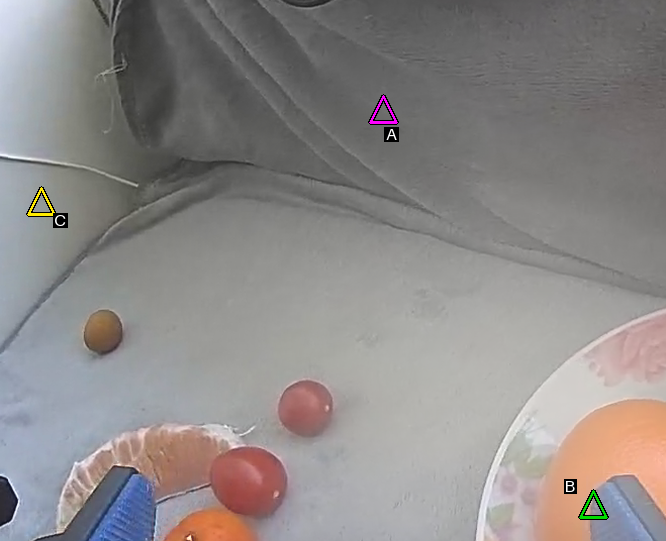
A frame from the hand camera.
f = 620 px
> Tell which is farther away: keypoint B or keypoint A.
keypoint A
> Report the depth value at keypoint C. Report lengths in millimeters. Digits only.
451
